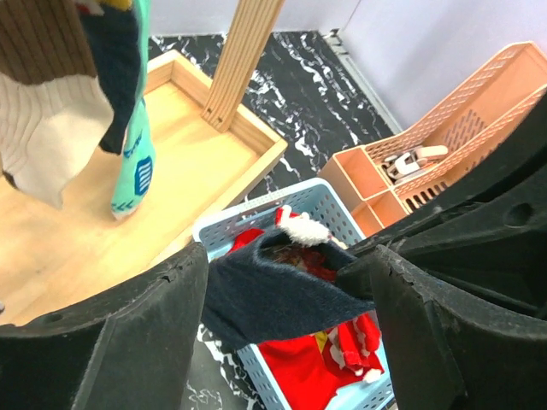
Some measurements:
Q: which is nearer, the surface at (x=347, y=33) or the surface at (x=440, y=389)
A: surface at (x=440, y=389)
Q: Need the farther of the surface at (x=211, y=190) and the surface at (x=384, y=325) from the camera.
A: surface at (x=211, y=190)
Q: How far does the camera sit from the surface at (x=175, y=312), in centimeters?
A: 11.1
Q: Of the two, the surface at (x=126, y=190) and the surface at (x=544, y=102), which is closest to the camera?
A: surface at (x=544, y=102)
